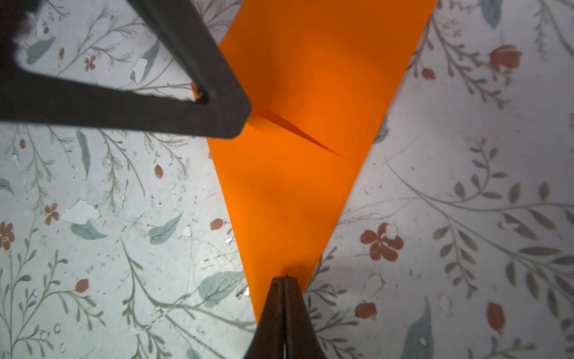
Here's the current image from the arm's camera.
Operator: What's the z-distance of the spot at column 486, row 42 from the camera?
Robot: Roughly 0.091 meters.
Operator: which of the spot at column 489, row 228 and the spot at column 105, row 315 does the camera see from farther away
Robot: The spot at column 105, row 315 is more distant.
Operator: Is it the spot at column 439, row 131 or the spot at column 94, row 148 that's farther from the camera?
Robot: The spot at column 94, row 148.
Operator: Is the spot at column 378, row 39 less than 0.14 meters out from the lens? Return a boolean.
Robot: True
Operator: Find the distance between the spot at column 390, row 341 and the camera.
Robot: Around 0.087 meters.
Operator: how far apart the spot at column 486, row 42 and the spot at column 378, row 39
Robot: About 0.047 meters.
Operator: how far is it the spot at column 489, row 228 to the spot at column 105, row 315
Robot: Close to 0.206 meters.
